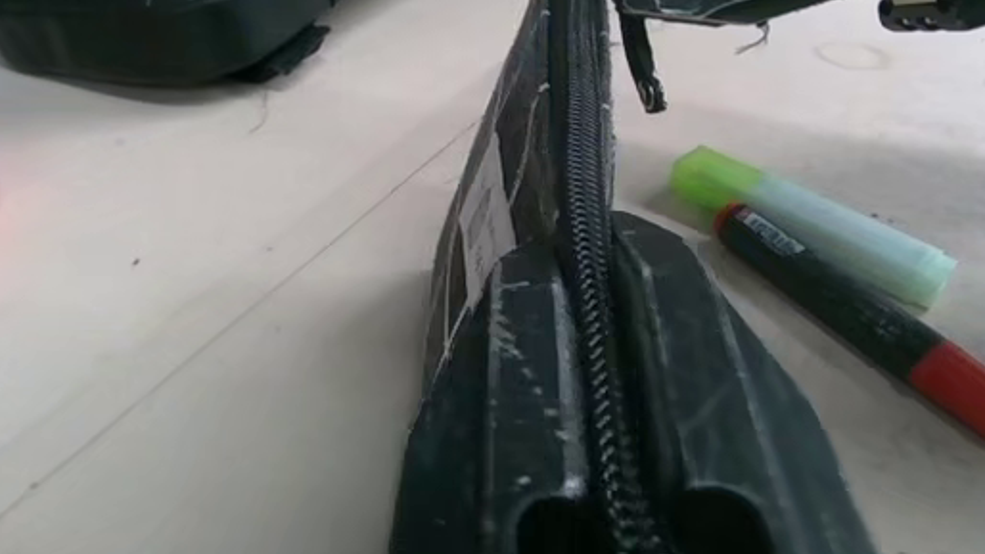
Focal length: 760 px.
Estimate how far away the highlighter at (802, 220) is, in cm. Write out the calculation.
Real size: about 11.1 cm
Edge pixels: (679, 159), (942, 290)
Apparent size = sqrt((942 - 679)^2 + (290 - 159)^2) = 294 px
Distance from the camera = focal length * real size / apparent size = 760 * 11.1 / 294 = 28.7 cm
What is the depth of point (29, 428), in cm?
20.9
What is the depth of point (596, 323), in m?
0.072
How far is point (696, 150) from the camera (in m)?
0.325
